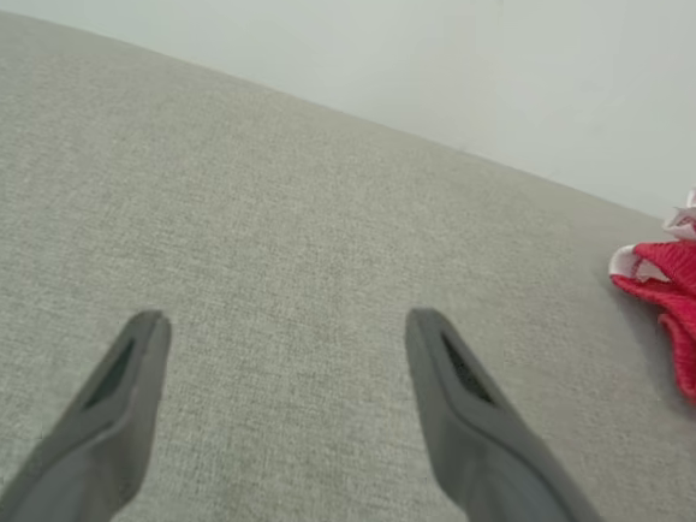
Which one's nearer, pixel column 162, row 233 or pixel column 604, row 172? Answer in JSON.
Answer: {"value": "pixel column 162, row 233"}
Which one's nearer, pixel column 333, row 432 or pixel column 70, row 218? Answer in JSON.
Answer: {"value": "pixel column 333, row 432"}
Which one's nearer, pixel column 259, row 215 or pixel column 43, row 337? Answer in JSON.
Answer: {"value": "pixel column 43, row 337"}
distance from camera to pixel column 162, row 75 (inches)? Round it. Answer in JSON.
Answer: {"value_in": 14}
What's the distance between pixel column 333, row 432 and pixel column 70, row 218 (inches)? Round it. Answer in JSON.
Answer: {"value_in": 5}
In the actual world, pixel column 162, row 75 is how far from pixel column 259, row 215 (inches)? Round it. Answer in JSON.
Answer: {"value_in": 6}
